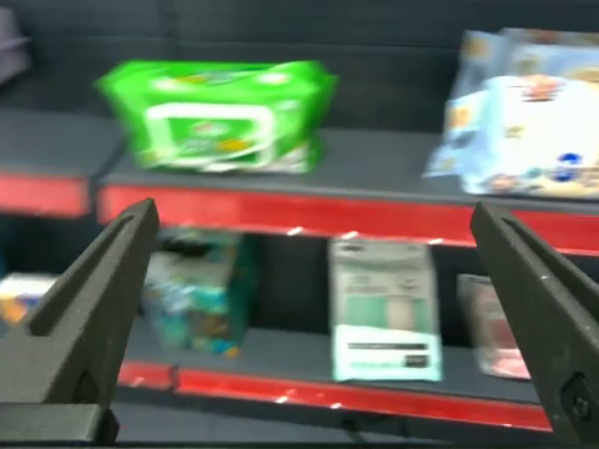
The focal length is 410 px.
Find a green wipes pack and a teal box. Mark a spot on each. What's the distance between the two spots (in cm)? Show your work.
Green wipes pack: pixel (216, 116), depth: about 38.9 cm
Teal box: pixel (202, 266), depth: about 60.4 cm
Gap across the image: about 17.0 cm
Depth gap = 60.4 - 38.9 = 21.5 cm
Straight-line distance = sqrt(gap across the image^2 + depth gap^2) = sqrt(17.0^2 + 21.5^2) = 27.4 cm
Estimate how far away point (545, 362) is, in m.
0.09
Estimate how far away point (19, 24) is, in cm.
61.3
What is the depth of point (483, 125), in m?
0.39
